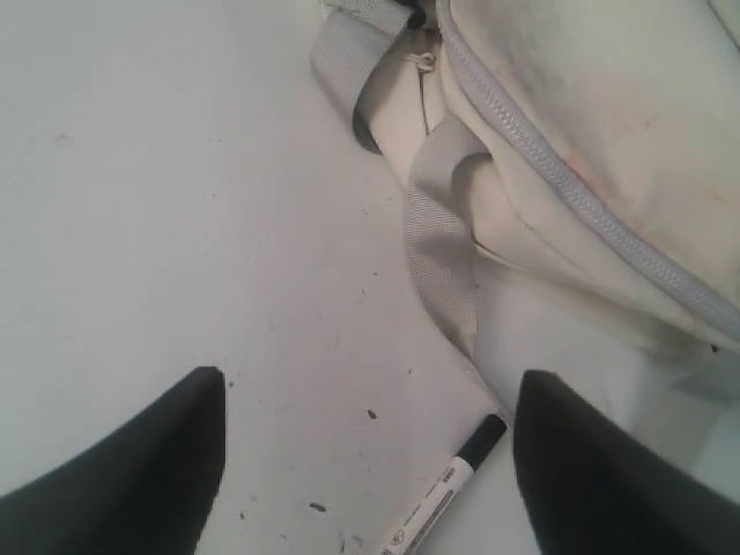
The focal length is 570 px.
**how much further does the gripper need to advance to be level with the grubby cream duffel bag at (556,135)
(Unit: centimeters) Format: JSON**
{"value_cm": 22.0}

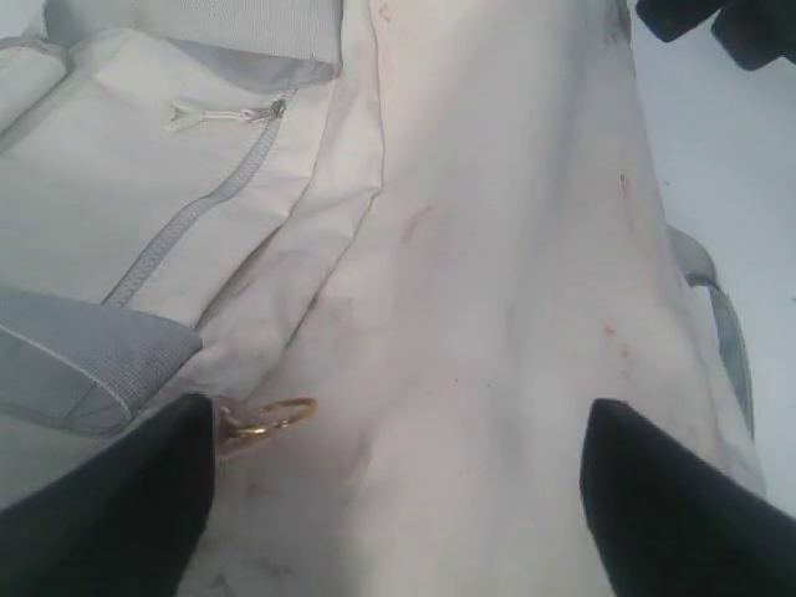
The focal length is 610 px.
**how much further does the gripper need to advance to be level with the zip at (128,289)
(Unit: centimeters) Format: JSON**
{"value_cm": 13.8}

